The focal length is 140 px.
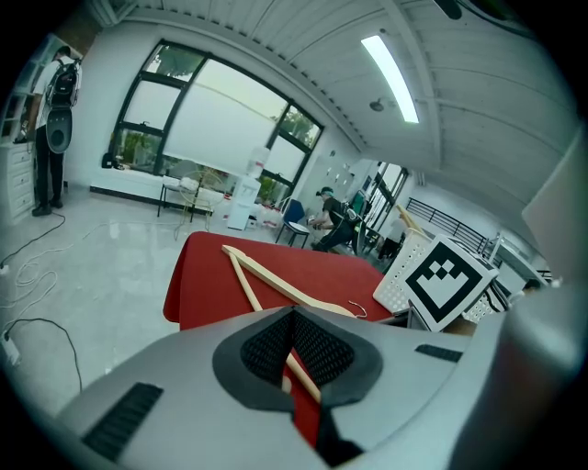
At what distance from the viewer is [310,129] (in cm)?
260.2

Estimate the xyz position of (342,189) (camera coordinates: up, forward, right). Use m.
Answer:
(1.047, 2.884, 1.069)

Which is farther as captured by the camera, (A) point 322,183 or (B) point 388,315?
(A) point 322,183

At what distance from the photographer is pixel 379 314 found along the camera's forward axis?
288mm

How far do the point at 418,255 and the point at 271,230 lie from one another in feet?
8.805

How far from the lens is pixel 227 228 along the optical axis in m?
2.147

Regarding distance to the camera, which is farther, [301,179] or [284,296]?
[301,179]

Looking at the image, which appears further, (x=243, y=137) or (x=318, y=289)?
(x=243, y=137)

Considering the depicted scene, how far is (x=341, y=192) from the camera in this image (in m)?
2.918

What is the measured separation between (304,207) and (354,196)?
70.21 inches

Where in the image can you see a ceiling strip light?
[390,79]

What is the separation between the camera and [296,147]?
267.3cm

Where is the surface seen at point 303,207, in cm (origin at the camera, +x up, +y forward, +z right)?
(61.0, 277.4, 20.5)

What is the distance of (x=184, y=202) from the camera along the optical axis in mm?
1813

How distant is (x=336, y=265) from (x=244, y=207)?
1.989m

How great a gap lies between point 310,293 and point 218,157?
2.768m

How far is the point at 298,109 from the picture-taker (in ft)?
7.302

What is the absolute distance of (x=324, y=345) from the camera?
7.4 centimetres
